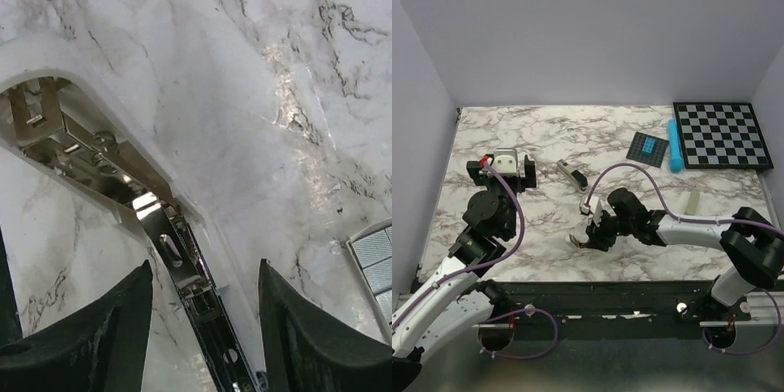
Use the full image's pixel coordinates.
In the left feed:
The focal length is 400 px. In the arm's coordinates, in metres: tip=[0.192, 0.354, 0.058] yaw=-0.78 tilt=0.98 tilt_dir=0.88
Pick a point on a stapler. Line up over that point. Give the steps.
Stapler: pixel (99, 153)
Going straight down, the gripper lands at: (210, 276)
Error right in the picture ≈ -0.020 m
Error up in the picture ≈ 0.035 m
Picture right, in the arm's axes = (cos(yaw), sin(yaw)) = (cos(-0.78), sin(-0.78)) = (0.711, -0.703)
Picture up, in the arm's axes = (-sin(yaw), cos(yaw)) = (0.703, 0.711)
Move = error right * picture right + error up * picture up = -0.020 * (0.711, -0.703) + 0.035 * (0.703, 0.711) = (0.010, 0.039) m
Target = tip + move = (0.192, 0.354) + (0.010, 0.039) = (0.202, 0.393) m
Length of the move = sqrt(0.010^2 + 0.039^2) = 0.040 m
Lined up before moving (within 0.02 m)? 0.040 >= 0.02, so no
